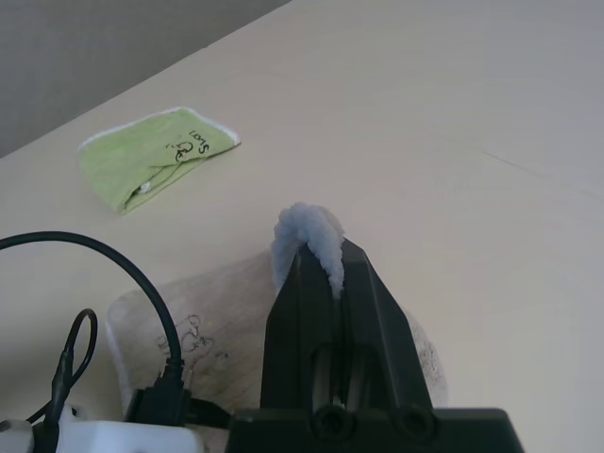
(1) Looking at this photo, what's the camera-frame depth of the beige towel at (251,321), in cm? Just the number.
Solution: 32.2
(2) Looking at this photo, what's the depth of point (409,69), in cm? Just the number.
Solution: 52.1
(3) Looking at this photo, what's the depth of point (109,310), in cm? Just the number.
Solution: 34.8
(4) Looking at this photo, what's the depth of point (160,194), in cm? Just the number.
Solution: 45.2
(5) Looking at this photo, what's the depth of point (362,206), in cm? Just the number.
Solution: 38.0
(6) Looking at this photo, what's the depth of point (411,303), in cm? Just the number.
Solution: 30.5
